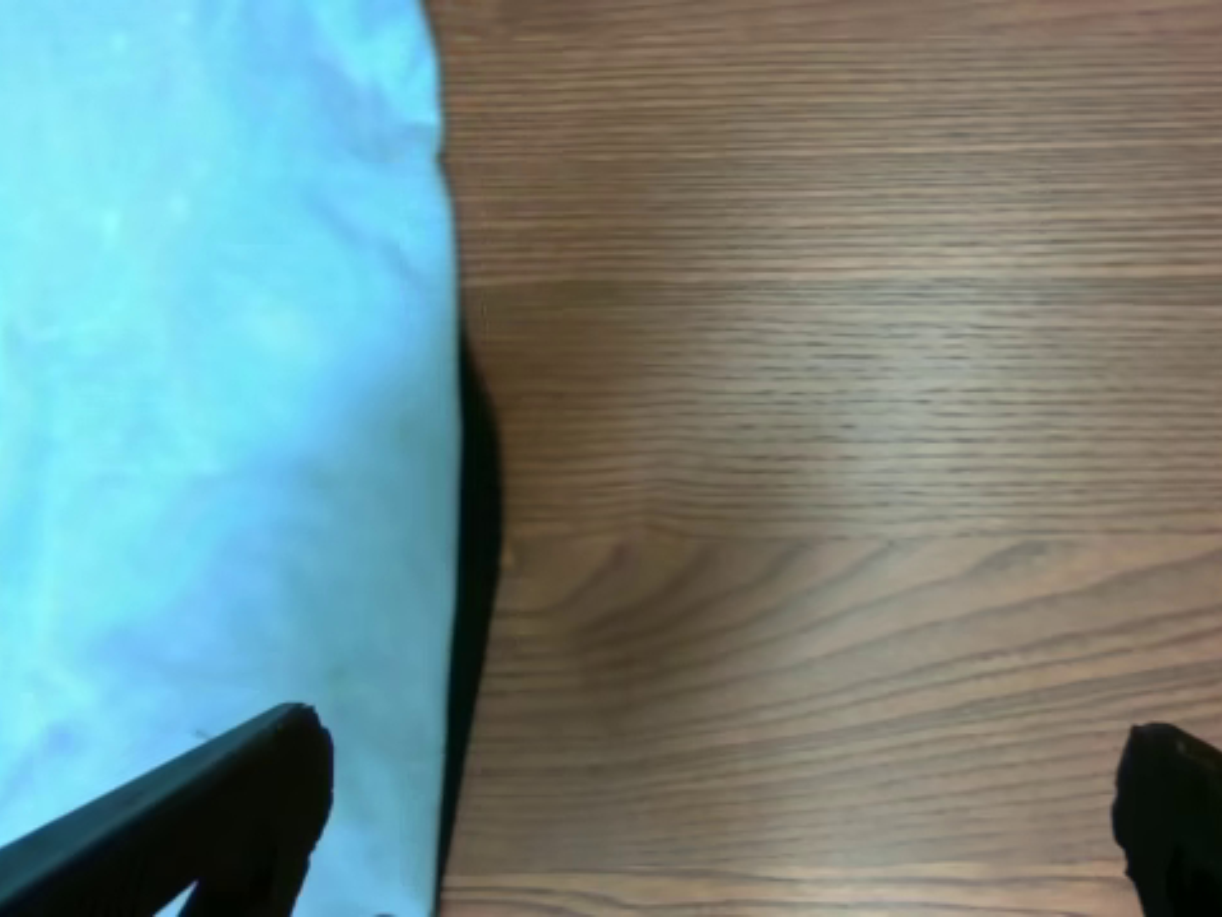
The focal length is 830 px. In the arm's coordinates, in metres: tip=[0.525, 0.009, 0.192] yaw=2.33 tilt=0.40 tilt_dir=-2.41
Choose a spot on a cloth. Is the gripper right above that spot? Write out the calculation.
Cloth: at (184, 416)
Going straight down, the gripper lands at: (716, 527)
Error right in the image ≈ -0.174 m
Error up in the image ≈ 0.036 m
Image right, in the arm's axes = (cos(yaw), sin(yaw)) = (cos(2.33), sin(2.33)) = (-0.688, 0.725)
Image up, in the arm's axes = (-sin(yaw), cos(yaw)) = (-0.725, -0.688)
Move = error right · image right + error up · image up = -0.174 · (-0.688, 0.725) + 0.036 · (-0.725, -0.688) = (0.094, -0.151) m
Target = tip + move = (0.525, 0.009) + (0.094, -0.151) = (0.619, -0.142) m
Length of the move = √(0.094² + (-0.151)²) = 0.178 m
Lined up (within 0.02 m)? 0.178 ≥ 0.02, so no
